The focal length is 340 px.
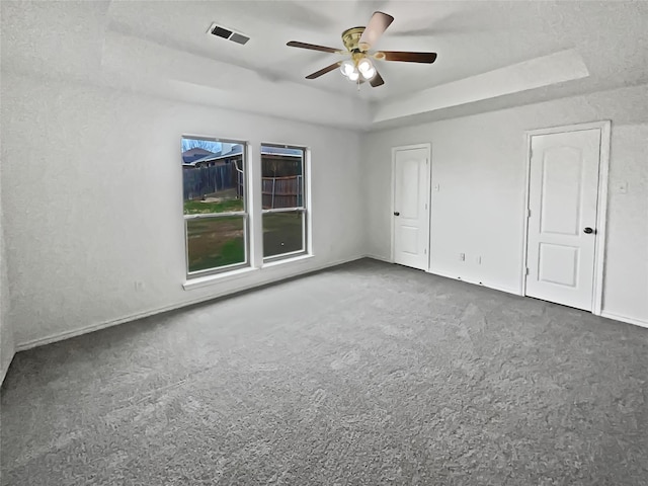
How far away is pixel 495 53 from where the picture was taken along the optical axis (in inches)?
129

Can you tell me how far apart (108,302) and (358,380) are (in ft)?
8.84

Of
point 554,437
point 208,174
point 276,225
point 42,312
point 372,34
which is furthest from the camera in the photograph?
point 276,225

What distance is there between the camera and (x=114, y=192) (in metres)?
3.47

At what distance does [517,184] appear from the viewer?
438 cm

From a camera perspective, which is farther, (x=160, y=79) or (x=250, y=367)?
(x=160, y=79)

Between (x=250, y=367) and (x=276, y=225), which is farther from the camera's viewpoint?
(x=276, y=225)

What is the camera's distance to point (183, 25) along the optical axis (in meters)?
2.73

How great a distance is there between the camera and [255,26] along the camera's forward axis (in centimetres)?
278

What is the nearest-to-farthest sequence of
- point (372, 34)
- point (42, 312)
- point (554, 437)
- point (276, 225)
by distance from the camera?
point (554, 437) → point (372, 34) → point (42, 312) → point (276, 225)

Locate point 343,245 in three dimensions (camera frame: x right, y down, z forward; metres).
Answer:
(0.36, 0.05, 6.15)

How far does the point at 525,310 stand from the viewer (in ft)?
12.8

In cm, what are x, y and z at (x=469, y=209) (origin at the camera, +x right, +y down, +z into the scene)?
(212, -49, 496)

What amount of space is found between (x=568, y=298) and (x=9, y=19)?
5.65m

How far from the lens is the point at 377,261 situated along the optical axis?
6.29 metres

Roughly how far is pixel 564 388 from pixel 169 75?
416 centimetres

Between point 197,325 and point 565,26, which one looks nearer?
point 565,26

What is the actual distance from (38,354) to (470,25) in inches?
179

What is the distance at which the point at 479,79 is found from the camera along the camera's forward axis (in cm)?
393

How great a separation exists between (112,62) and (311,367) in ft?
9.99

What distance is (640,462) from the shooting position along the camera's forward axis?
1752 millimetres

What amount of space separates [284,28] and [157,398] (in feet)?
9.77

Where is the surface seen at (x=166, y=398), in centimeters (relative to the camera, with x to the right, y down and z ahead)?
(-107, 106, 232)
